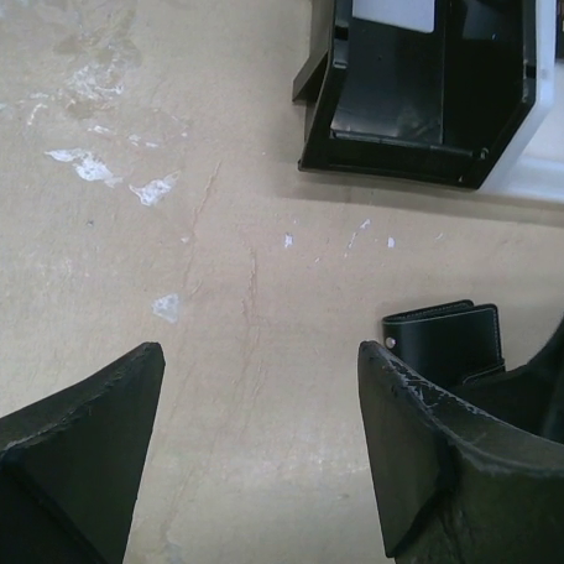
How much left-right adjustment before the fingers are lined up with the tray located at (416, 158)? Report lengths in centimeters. It comes to 8.7 cm to the right.
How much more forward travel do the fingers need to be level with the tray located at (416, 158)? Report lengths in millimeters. Roughly 161 mm ahead of the tips.
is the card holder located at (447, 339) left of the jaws nope
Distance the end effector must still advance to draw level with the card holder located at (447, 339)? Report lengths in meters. Close to 0.095 m.
